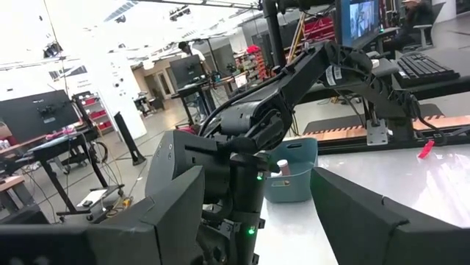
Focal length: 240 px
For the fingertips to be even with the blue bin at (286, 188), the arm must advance 14 in.
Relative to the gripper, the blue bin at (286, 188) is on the right.
